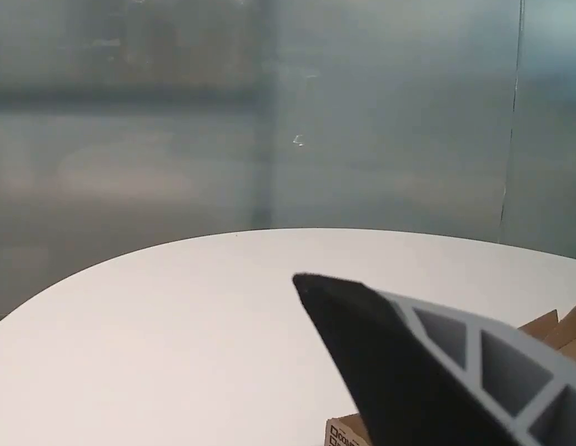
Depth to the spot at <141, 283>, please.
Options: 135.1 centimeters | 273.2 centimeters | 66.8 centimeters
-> 66.8 centimeters
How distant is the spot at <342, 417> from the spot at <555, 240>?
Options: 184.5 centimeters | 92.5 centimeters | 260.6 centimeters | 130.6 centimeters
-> 92.5 centimeters
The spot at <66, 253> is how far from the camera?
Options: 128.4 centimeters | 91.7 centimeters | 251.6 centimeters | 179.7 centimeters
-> 91.7 centimeters
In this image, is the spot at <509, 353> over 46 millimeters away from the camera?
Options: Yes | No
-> Yes
